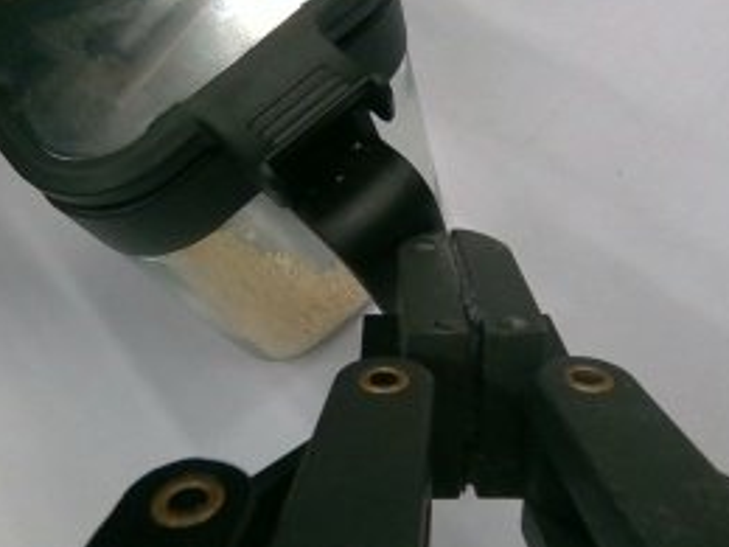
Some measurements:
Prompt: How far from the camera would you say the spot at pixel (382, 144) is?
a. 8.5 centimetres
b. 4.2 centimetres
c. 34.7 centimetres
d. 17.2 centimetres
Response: a

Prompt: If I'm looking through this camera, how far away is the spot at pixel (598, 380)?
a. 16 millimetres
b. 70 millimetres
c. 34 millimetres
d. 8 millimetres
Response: b

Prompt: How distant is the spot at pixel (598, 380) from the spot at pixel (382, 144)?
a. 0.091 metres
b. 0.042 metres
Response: b

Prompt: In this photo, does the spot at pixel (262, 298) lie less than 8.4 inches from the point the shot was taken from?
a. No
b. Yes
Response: b

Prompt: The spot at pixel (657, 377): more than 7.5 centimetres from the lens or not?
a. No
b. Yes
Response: b

